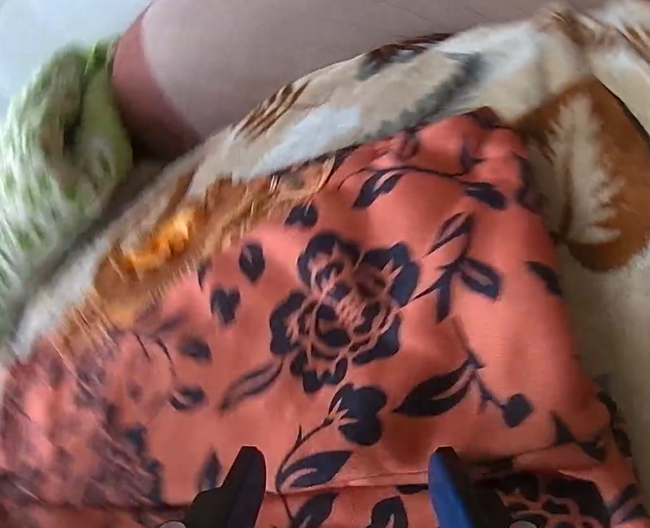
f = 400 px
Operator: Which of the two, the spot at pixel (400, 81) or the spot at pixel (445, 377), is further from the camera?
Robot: The spot at pixel (400, 81).
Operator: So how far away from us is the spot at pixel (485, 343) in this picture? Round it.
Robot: 12 centimetres.
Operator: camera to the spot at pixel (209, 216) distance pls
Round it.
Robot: 28 centimetres.
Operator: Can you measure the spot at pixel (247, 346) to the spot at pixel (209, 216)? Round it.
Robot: 13 centimetres.
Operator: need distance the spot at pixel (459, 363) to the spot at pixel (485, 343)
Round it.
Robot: 1 centimetre.
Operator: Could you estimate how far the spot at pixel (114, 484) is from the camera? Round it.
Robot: 17 centimetres.
